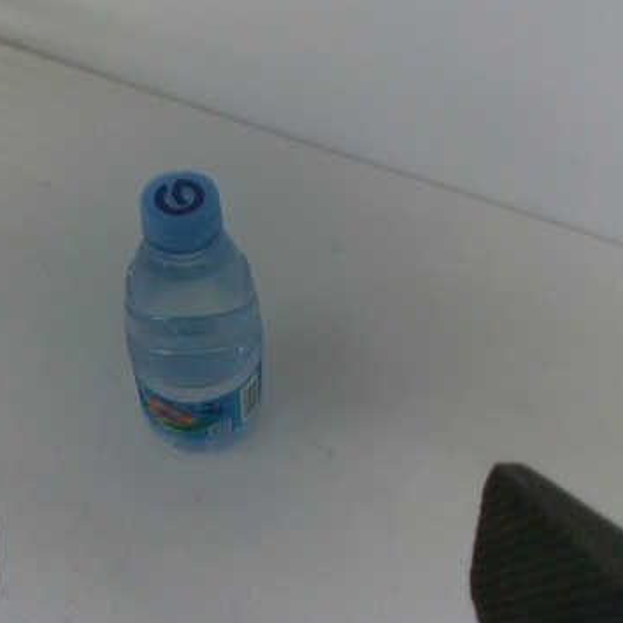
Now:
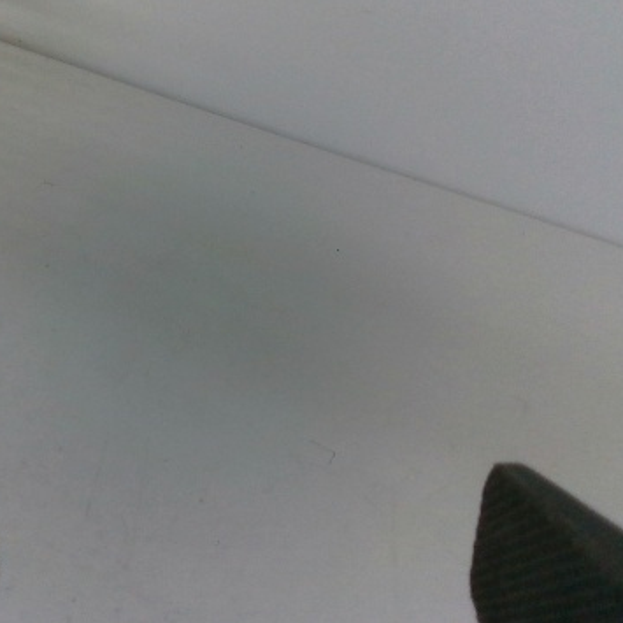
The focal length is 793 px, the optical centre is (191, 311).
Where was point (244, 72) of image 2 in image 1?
[241, 75]
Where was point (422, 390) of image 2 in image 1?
[420, 392]
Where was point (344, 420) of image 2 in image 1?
[341, 422]
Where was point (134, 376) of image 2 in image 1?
[127, 379]
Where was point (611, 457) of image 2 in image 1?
[615, 459]
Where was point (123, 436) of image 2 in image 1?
[116, 439]
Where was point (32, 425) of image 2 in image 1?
[24, 429]
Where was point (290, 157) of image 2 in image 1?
[288, 159]
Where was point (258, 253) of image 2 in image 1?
[255, 256]
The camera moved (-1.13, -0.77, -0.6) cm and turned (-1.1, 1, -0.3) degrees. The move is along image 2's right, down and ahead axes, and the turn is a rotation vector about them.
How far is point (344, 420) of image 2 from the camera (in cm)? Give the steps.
Same point in image 1: (341, 422)
Lens distortion: small
Without the rotation = (341, 422) rotated by (1.1, -1, 0.3) degrees = (326, 407)
Shift in x = 326 - 344 = -18 px
Pixels from centre = 326 - 191 = 135 px
Depth = (focal length * move right - pixels from centre * move ahead) / shift = (793 * (-1.13) - 135 * (-0.6)) / (-18) = (-896.09 - (-81)) / (-18) = -815.09 / (-18) = 45.3 cm
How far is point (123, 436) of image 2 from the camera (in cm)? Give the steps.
Same point in image 1: (116, 439)
Lens distortion: small
Without the rotation = (116, 439) rotated by (1.1, -1, 0.3) degrees = (102, 423)
Shift in x = 102 - 123 = -21 px
Pixels from centre = 102 - 191 = -89 px
Depth = (focal length * move right - pixels from centre * move ahead) / shift = (793 * (-1.13) - (-89) * (-0.6)) / (-21) = (-896.09 - 53.4) / (-21) = -949.49 / (-21) = 45.2 cm
